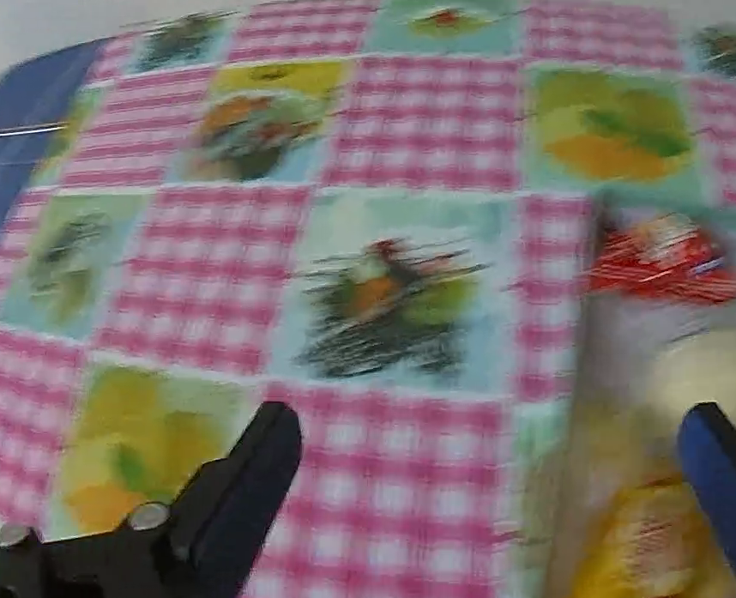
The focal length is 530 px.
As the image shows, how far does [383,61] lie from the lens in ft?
1.193

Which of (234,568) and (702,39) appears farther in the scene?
(702,39)

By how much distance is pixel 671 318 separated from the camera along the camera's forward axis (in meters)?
0.230

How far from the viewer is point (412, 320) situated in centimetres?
26.6

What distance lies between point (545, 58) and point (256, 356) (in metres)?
0.280

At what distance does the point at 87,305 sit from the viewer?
0.316m

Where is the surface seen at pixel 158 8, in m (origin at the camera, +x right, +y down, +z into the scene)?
(-0.237, -0.291, 0.463)

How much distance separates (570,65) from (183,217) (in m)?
0.289

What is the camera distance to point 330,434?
244 millimetres

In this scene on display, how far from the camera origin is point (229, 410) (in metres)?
0.261

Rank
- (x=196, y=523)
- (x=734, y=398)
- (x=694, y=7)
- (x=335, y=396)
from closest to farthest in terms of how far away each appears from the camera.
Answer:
1. (x=196, y=523)
2. (x=734, y=398)
3. (x=335, y=396)
4. (x=694, y=7)

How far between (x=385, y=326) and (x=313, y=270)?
0.181 ft

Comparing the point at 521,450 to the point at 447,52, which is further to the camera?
the point at 447,52

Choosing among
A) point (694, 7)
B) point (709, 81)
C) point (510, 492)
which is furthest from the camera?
point (694, 7)

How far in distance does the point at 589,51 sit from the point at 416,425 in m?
0.293

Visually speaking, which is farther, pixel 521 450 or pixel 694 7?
pixel 694 7

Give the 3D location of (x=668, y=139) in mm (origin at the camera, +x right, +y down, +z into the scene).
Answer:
(187, -102, 284)

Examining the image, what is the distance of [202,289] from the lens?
0.303 meters

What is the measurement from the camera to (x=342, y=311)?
0.277m

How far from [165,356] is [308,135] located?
0.170 metres

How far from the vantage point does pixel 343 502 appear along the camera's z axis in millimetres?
227

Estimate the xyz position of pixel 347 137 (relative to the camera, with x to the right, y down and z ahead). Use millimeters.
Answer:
(-16, -104, 335)

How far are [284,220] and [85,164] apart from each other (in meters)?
0.215
